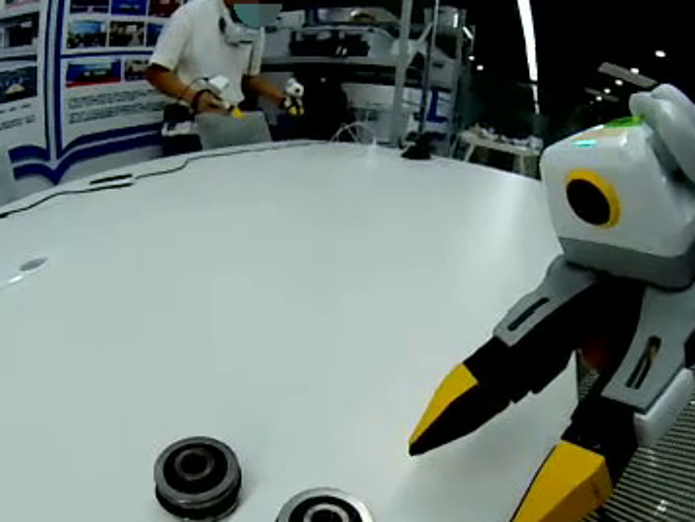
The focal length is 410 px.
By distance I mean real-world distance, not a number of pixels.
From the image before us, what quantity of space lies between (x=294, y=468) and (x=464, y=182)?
102.0 cm

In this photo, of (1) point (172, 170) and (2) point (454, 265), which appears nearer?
(2) point (454, 265)

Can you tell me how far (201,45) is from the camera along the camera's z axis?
138.7 cm

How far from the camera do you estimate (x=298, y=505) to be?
0.15 meters

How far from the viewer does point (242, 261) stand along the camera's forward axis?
1.452ft

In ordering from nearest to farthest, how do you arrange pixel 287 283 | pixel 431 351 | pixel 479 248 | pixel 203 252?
pixel 431 351 < pixel 287 283 < pixel 203 252 < pixel 479 248

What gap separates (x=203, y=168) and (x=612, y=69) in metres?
6.37

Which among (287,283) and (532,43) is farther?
(532,43)

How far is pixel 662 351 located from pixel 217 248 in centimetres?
45.3

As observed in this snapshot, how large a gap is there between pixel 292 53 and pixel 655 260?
9.416 feet

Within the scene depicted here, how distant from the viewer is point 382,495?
18.0 centimetres

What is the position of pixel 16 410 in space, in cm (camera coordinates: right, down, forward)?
(-22.7, 8.6, 20.1)

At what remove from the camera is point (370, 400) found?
24.8cm

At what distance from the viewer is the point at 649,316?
137 mm

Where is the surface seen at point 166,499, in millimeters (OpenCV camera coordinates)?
(-82, 103, 149)

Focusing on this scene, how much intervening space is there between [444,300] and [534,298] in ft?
0.63

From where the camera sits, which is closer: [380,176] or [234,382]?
[234,382]

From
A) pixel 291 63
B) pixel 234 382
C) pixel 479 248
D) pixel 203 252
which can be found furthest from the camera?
pixel 291 63

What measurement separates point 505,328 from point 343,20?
4.18 metres

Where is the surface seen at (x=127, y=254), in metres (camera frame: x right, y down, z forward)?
(-0.268, -0.020, 0.459)

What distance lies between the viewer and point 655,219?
127mm

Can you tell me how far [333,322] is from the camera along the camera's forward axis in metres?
0.34

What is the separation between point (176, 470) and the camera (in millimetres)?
159
